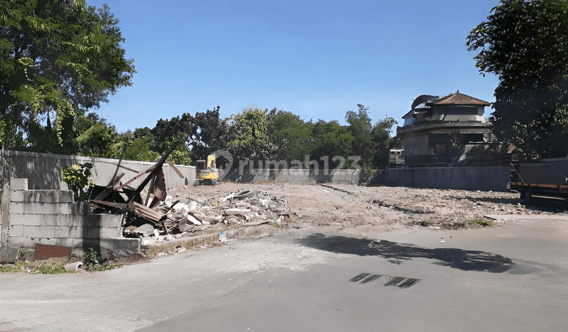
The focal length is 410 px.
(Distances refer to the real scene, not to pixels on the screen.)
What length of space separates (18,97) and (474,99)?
51.4 meters

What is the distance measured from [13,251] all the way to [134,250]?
280cm

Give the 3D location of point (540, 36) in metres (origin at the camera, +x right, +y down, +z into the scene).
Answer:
(5.60, -2.83, 8.88)

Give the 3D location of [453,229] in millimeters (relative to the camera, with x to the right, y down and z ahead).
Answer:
(5775, 2160, 13876)

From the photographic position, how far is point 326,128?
223 feet

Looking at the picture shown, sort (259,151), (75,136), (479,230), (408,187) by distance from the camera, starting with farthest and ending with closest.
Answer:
(259,151), (408,187), (75,136), (479,230)

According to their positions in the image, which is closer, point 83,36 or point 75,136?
point 83,36

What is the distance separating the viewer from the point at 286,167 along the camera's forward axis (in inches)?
2303

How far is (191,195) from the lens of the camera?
81.4 feet

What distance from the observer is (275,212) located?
51.8 feet

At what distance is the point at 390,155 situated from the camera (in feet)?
202

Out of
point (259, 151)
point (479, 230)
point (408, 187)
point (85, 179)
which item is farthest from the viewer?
point (259, 151)

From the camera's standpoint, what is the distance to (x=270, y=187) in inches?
1431

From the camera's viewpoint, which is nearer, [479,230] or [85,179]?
[85,179]

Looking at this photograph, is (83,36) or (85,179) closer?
(85,179)

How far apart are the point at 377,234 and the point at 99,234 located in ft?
26.4

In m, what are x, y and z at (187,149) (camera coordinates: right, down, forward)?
(-12.59, -2.14, 53.40)

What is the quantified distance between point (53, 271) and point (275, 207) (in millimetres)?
9258

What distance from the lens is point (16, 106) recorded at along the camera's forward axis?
1539 cm

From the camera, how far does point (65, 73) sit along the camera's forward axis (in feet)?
54.4

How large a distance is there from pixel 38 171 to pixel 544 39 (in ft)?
51.3

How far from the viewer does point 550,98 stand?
2944 centimetres

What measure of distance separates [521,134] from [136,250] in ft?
114
